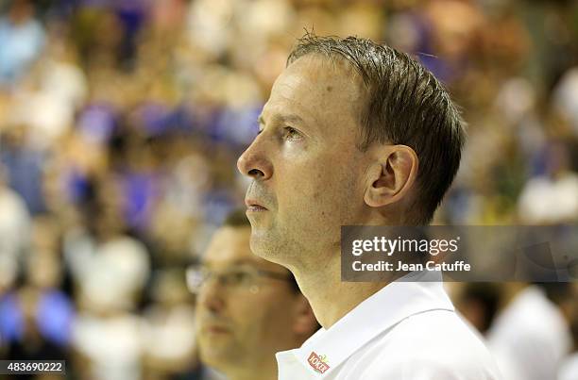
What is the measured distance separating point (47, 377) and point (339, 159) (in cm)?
73

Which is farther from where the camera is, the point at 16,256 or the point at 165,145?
the point at 165,145

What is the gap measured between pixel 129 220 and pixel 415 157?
821cm

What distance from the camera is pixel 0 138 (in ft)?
35.7

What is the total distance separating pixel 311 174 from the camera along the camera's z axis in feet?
7.76

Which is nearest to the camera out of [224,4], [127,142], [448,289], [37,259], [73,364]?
[448,289]

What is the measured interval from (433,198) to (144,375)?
557cm

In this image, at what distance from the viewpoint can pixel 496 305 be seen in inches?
218

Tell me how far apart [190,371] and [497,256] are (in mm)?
5120

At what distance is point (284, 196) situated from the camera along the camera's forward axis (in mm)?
2379

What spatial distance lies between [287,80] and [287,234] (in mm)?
204

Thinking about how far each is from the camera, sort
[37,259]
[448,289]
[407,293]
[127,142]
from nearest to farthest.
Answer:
[407,293] < [448,289] < [37,259] < [127,142]

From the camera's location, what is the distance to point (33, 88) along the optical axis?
11867mm

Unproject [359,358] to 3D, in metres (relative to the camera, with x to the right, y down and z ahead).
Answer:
(0.08, 0.19, 2.22)

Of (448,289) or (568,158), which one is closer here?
(448,289)

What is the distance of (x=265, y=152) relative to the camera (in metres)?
2.39

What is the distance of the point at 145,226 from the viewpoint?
10508 mm

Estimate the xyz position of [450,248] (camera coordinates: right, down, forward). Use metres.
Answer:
(0.20, 0.07, 2.39)

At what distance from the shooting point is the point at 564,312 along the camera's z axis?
4230 millimetres

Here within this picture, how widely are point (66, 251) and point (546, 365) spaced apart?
5.14 meters

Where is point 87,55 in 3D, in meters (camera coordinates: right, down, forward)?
(-1.33, -0.89, 12.94)

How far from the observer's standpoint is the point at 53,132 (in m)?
11.3
